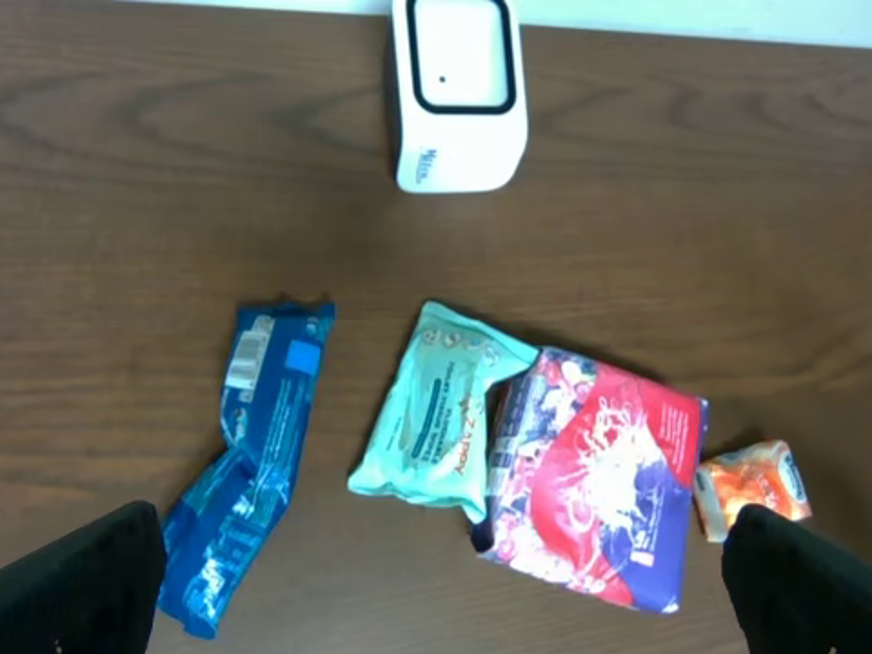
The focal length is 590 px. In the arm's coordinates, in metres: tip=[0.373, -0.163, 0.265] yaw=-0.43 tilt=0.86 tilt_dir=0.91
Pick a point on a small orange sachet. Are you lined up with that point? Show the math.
Small orange sachet: pixel (751, 485)
Where the gripper would land if lowered straight down: (316, 549)
Error right in the picture: about 0.272 m
Error up in the picture: about 0.041 m
Picture right, in the arm's axes = (cos(yaw), sin(yaw)) = (cos(-0.43), sin(-0.43)) = (0.909, -0.417)
Picture up, in the arm's axes = (-sin(yaw), cos(yaw)) = (0.417, 0.909)
Move = error right * picture right + error up * picture up = 0.272 * (0.909, -0.417) + 0.041 * (0.417, 0.909) = (0.264, -0.076) m
Target = tip + move = (0.373, -0.163) + (0.264, -0.076) = (0.637, -0.239) m
Length of the move = sqrt(0.264^2 + (-0.076)^2) = 0.275 m
Lined up (within 0.02 m)? 0.275 >= 0.02, so no
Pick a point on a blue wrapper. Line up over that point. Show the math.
Blue wrapper: pixel (246, 464)
Where the gripper would land if lowered straight down: (316, 549)
Error right in the picture: about -0.042 m
Error up in the picture: about 0.041 m
Picture right, in the arm's axes = (cos(yaw), sin(yaw)) = (cos(-0.43), sin(-0.43)) = (0.909, -0.417)
Picture up, in the arm's axes = (-sin(yaw), cos(yaw)) = (0.417, 0.909)
Move = error right * picture right + error up * picture up = -0.042 * (0.909, -0.417) + 0.041 * (0.417, 0.909) = (-0.021, 0.055) m
Target = tip + move = (0.373, -0.163) + (-0.021, 0.055) = (0.352, -0.108) m
Length of the move = sqrt((-0.021)^2 + 0.055^2) = 0.059 m
Lined up to begin with (within 0.02 m)? 0.059 >= 0.02, so no
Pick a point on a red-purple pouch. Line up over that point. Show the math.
Red-purple pouch: pixel (591, 482)
Where the gripper would land if lowered straight down: (316, 549)
Error right in the picture: about 0.143 m
Error up in the picture: about 0.036 m
Picture right, in the arm's axes = (cos(yaw), sin(yaw)) = (cos(-0.43), sin(-0.43)) = (0.909, -0.417)
Picture up, in the arm's axes = (-sin(yaw), cos(yaw)) = (0.417, 0.909)
Move = error right * picture right + error up * picture up = 0.143 * (0.909, -0.417) + 0.036 * (0.417, 0.909) = (0.145, -0.027) m
Target = tip + move = (0.373, -0.163) + (0.145, -0.027) = (0.518, -0.190) m
Length of the move = sqrt(0.145^2 + (-0.027)^2) = 0.147 m
Lined up to begin with (within 0.02 m)? 0.147 >= 0.02, so no
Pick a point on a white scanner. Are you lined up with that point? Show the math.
White scanner: pixel (462, 89)
Where the gripper would land if lowered straight down: (316, 549)
Error right in the picture: about 0.064 m
Error up in the picture: about 0.279 m
Picture right, in the arm's axes = (cos(yaw), sin(yaw)) = (cos(-0.43), sin(-0.43)) = (0.909, -0.417)
Picture up, in the arm's axes = (-sin(yaw), cos(yaw)) = (0.417, 0.909)
Move = error right * picture right + error up * picture up = 0.064 * (0.909, -0.417) + 0.279 * (0.417, 0.909) = (0.175, 0.227) m
Target = tip + move = (0.373, -0.163) + (0.175, 0.227) = (0.548, 0.064) m
Length of the move = sqrt(0.175^2 + 0.227^2) = 0.287 m
Lined up (within 0.02 m)? 0.287 >= 0.02, so no
